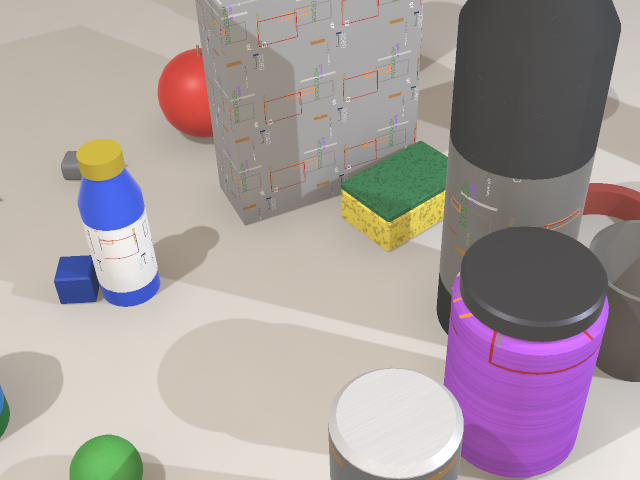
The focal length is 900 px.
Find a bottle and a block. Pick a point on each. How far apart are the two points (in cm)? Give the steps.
Bottle: at (116, 225), depth ≈ 61.9 cm
Block: at (76, 280), depth ≈ 65.7 cm
Gap in the image plane ≈ 5.5 cm
Depth gap = 65.7 - 61.9 = 3.8 cm
Distance = √(gap in the image plane² + depth gap²) = √(5.5² + 3.8²) = 6.7 cm
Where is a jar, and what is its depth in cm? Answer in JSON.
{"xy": [524, 347], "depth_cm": 47.1}
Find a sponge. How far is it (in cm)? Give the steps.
Location: (397, 195)
Opposite edges: (381, 161), (419, 232)
Apparent size = √((419 - 381)² + (232 - 161)²) = 81 px
Actual size ≈ 6.7 cm
Distance from the camera = focal length · actual size / apparent size = 900 · 6.7 / 81 = 74.4 cm
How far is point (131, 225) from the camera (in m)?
0.626
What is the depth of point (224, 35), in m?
0.620
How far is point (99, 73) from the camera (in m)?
0.922
